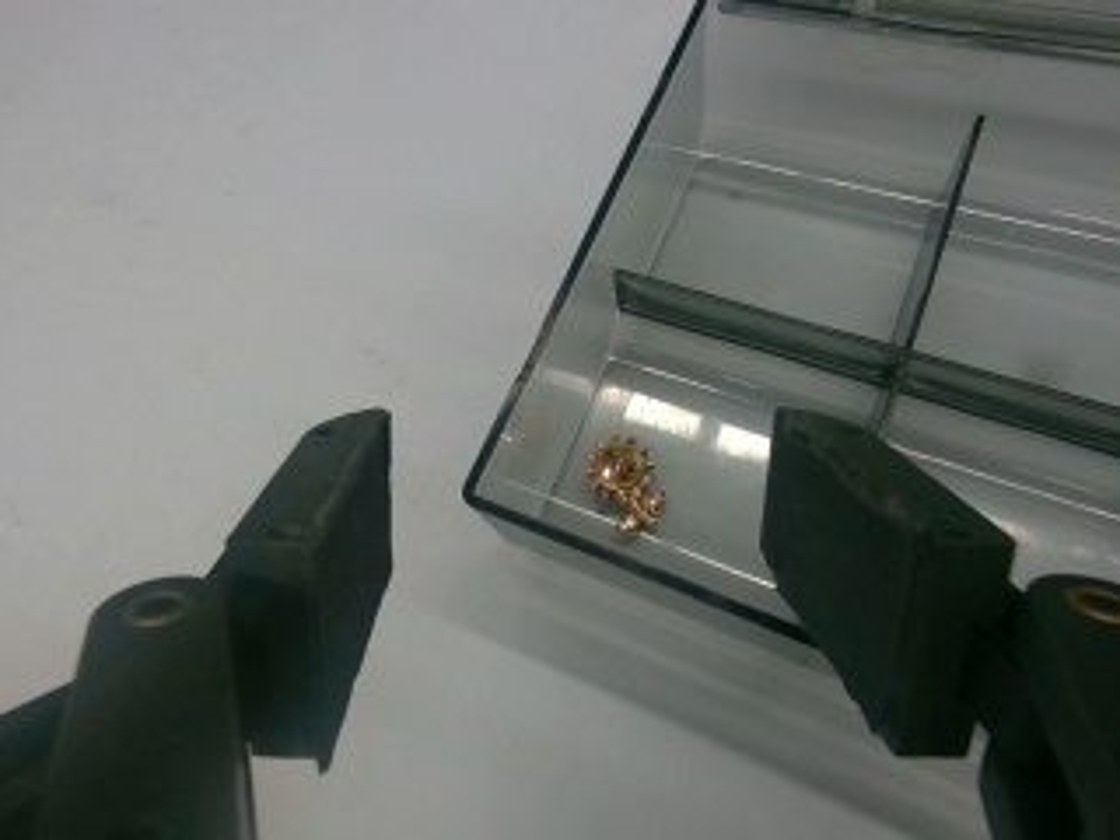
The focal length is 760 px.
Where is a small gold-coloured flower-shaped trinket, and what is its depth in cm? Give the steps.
Pixel: (624, 484)
Endpoints: (606, 446), (652, 524)
Size in the image = √((652 - 606)² + (524 - 446)²) = 91 px
Real size ≈ 1.9 cm
Distance from the camera = focal length · real size / size in the image = 760 · 1.9 / 91 = 15.9 cm
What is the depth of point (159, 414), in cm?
20.4
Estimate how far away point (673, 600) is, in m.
0.156
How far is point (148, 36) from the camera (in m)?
0.271
